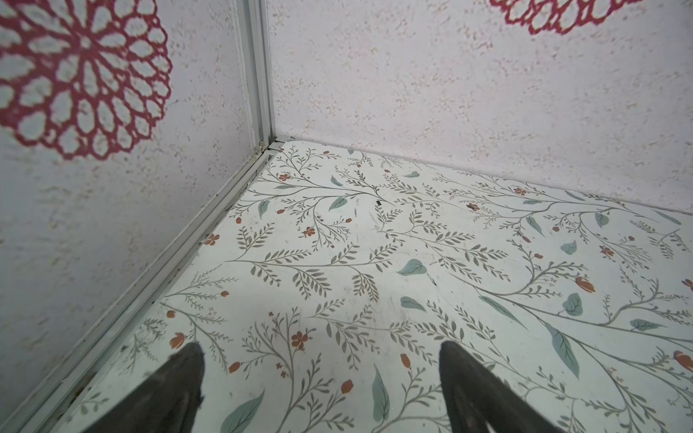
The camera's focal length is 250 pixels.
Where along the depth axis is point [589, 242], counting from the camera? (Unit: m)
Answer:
0.322 metres
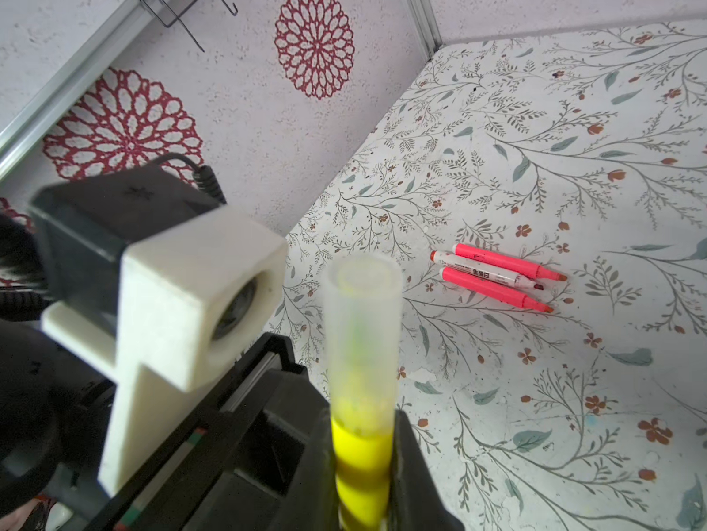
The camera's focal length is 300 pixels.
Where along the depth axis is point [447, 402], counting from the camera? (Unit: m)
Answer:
0.299 metres
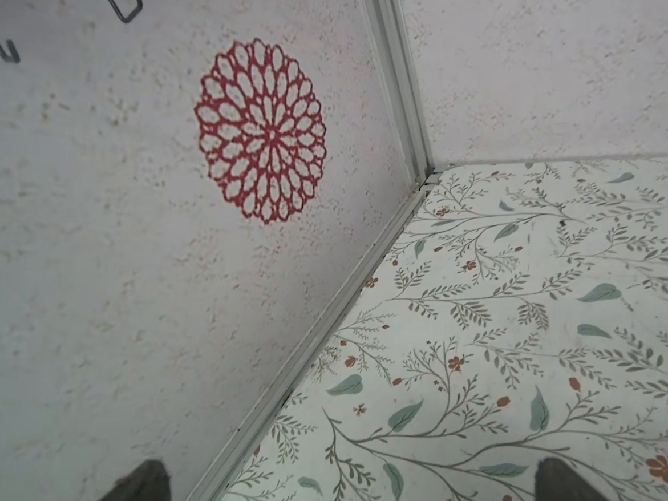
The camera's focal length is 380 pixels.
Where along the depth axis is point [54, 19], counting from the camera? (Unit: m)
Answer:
0.265 metres
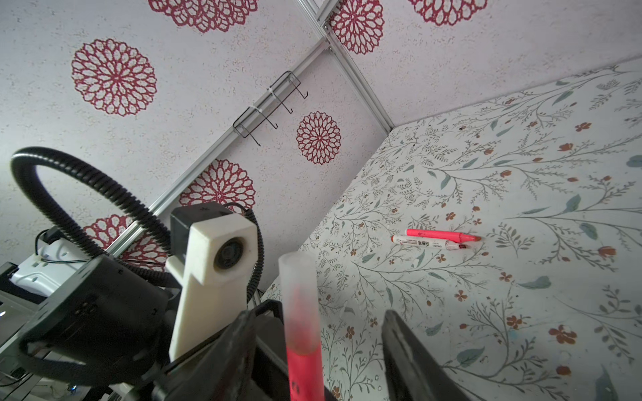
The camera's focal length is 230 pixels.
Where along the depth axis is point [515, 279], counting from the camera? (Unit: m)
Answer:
0.262 metres
